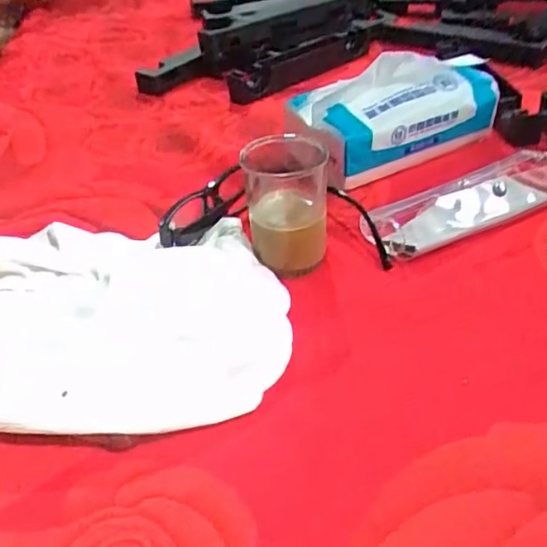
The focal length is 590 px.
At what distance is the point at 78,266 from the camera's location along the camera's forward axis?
1.226 ft

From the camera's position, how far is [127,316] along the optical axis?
32.9cm

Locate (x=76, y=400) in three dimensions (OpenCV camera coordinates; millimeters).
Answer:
(-98, 63, 294)

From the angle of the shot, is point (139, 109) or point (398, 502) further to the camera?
point (139, 109)

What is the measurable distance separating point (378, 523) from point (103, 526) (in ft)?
0.402

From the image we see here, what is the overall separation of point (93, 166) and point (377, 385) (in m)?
0.355

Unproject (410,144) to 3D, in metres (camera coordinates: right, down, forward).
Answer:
(0.106, -0.100, 0.459)

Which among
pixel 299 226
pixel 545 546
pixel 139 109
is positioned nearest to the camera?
pixel 545 546

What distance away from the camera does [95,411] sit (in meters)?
0.290

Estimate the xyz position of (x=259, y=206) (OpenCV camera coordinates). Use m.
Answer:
(-0.009, -0.044, 0.392)

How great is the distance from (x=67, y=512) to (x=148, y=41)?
0.625 metres

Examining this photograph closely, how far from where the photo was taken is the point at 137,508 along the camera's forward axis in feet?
0.896

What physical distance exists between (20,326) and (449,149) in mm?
347

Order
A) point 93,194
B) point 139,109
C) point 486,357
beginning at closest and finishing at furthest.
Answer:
point 486,357 < point 93,194 < point 139,109

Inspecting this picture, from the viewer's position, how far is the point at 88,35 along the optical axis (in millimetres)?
862

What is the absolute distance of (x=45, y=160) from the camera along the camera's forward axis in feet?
1.867

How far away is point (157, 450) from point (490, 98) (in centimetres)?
37.1

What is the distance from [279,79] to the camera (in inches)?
25.11

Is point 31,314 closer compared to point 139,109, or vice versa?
point 31,314

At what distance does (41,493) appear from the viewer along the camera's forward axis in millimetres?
280

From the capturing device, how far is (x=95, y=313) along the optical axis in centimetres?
33.5
